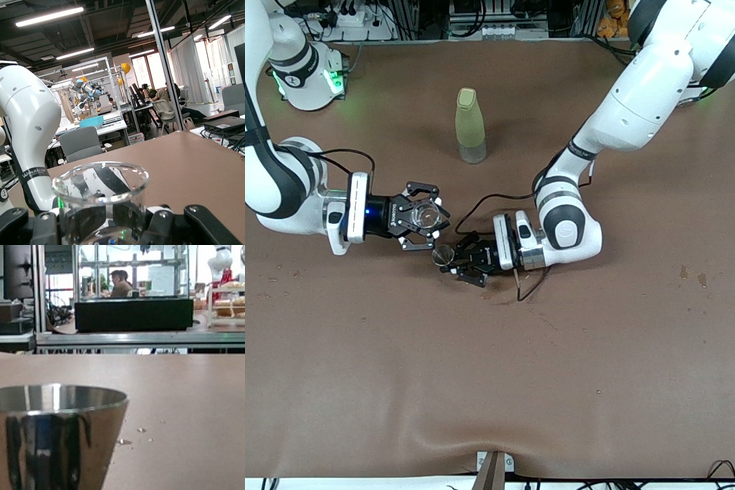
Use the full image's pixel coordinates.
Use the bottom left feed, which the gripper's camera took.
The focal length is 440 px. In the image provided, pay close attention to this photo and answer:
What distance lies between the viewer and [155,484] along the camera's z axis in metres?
0.414

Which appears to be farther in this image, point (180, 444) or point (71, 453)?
point (180, 444)

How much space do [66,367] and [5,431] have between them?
944mm

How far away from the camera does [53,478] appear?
0.105 metres

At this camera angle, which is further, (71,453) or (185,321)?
(185,321)

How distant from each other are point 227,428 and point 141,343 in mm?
1199

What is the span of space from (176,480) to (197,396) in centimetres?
35.0

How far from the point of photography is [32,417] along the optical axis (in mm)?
100

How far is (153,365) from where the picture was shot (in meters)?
1.059

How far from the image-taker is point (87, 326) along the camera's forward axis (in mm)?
1841

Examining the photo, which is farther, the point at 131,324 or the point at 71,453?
the point at 131,324

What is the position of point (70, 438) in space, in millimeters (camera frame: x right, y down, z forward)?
(-13, 17, 103)

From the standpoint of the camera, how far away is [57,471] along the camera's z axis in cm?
10.4

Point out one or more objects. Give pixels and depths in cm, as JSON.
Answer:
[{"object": "jigger", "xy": [45, 463], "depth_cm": 10.3}]

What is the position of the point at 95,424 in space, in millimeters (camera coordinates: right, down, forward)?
(-7, 14, 106)

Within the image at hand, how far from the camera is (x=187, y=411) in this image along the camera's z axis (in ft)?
2.179

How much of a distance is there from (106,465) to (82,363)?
98.0 centimetres

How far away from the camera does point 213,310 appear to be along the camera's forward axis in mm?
2113
